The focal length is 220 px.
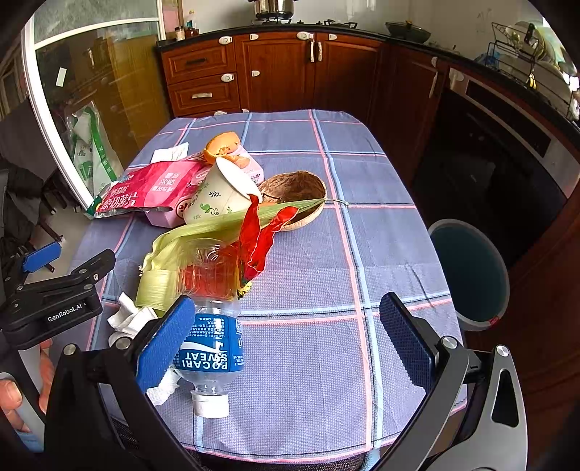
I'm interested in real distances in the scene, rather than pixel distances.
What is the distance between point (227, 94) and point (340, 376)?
4.054 feet

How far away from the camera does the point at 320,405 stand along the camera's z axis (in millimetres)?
152

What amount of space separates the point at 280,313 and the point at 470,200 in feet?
2.23

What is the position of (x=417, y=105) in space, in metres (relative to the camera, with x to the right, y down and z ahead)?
(0.544, -0.537, 0.706)

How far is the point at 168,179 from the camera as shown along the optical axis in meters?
0.26

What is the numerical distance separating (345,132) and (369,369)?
455 mm

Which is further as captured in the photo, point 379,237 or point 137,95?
point 137,95

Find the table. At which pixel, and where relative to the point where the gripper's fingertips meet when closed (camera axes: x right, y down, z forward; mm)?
(308, 261), offset (23, -5, 120)

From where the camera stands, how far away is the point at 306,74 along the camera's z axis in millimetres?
912

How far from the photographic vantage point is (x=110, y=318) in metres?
0.17

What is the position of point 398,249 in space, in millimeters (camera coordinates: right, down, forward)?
(140, 20, 256)

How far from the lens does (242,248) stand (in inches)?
6.93

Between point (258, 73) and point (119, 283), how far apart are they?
1101 millimetres

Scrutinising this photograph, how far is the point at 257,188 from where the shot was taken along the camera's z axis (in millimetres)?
261

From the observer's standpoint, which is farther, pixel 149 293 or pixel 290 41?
pixel 290 41

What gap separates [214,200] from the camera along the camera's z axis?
223 mm

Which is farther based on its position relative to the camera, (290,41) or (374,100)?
(374,100)

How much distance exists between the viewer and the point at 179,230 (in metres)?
0.21
